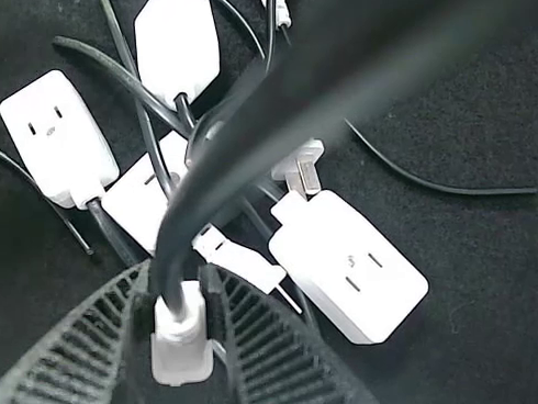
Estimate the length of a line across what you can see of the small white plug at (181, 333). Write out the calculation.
Physical size ≈ 1.3 cm
Endpoints: (152, 333), (206, 333)
Size in pixels = 206 − 152 = 54 px
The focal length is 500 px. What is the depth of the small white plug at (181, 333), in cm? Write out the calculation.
Depth = focal length × physical size ÷ size in pixels = 500 × 1.3 ÷ 54 = 12.0 cm
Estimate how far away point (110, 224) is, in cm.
18.4
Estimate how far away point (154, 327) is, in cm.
11.8
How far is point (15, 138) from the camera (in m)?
0.188
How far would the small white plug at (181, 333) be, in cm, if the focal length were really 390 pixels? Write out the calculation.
Depth = focal length × physical size ÷ size in pixels = 390 × 1.3 ÷ 54 = 9.4 cm
